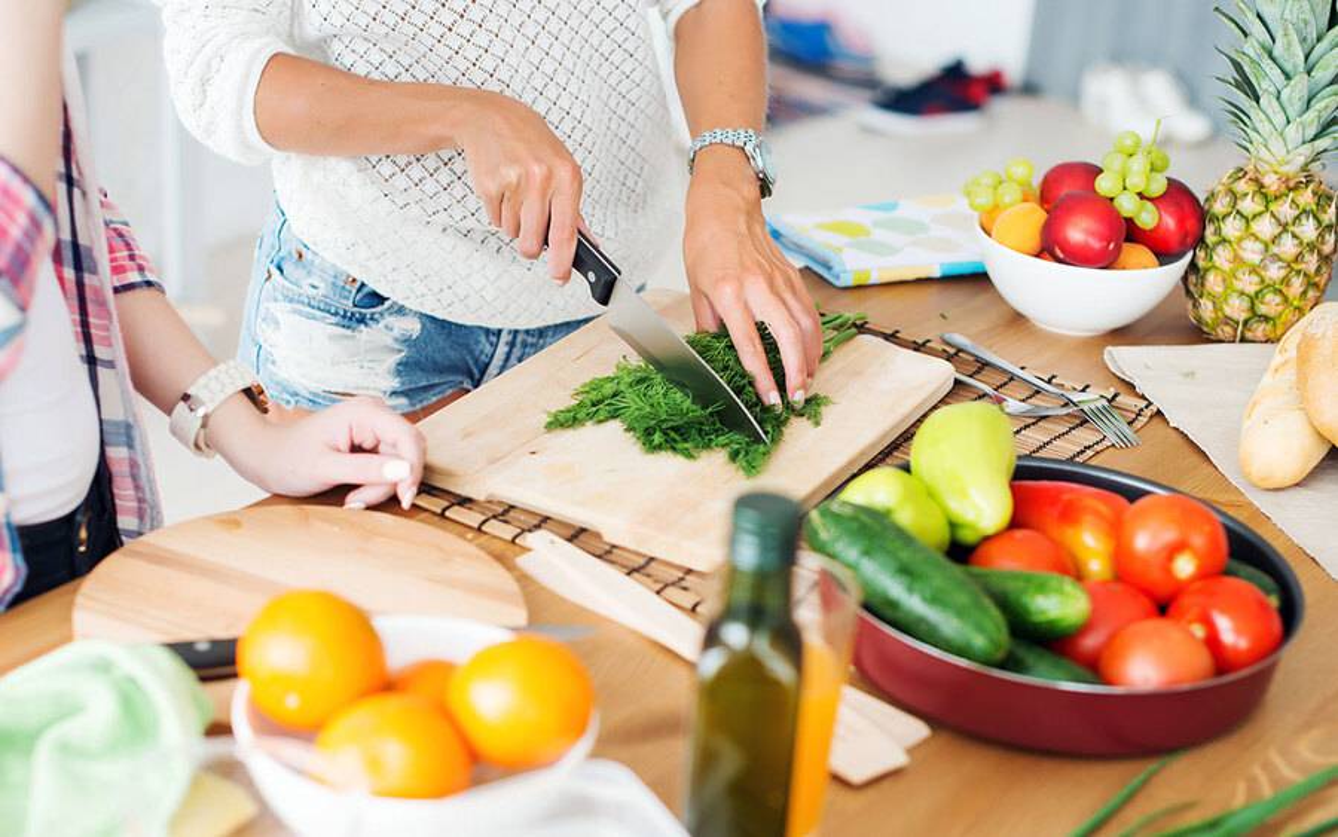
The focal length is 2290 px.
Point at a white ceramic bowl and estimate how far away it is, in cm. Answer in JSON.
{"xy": [1077, 290], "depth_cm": 173.8}
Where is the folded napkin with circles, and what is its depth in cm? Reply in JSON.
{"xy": [883, 241], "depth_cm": 190.7}
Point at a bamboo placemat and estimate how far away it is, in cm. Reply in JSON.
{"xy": [695, 587], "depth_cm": 142.0}
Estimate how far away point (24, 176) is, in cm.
124.2
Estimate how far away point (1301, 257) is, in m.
1.724
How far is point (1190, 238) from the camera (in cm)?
175.9
